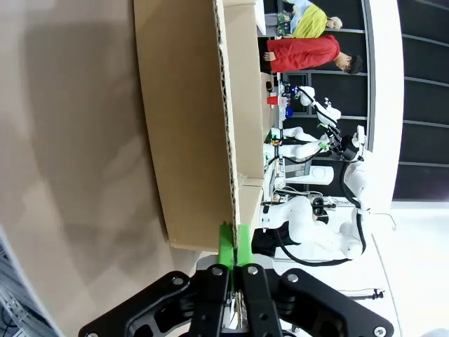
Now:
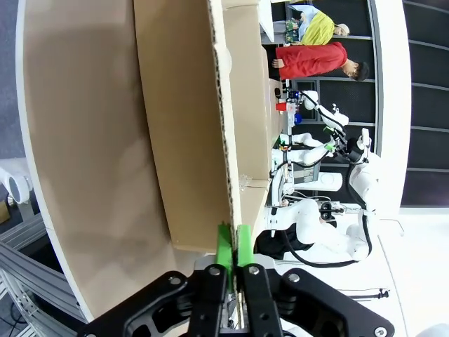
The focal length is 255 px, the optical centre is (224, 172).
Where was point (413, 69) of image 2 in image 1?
[406, 63]
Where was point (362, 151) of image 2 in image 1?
[357, 149]
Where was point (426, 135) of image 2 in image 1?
[419, 130]
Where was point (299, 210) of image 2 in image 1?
[291, 208]
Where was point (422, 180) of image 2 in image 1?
[415, 174]
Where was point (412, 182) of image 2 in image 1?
[405, 176]
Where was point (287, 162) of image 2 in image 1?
[278, 157]
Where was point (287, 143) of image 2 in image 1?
[278, 137]
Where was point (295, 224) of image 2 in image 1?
[287, 222]
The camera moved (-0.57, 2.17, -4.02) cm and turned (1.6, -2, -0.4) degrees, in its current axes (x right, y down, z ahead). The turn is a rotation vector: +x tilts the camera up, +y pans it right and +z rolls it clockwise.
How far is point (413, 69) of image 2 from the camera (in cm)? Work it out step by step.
In image 1: (406, 63)
Lens distortion: too large to triangulate
Estimated depth ≈ 355.9 cm
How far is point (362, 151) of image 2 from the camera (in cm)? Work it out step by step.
In image 1: (357, 149)
Lens distortion: too large to triangulate
Estimated depth ≈ 90.4 cm
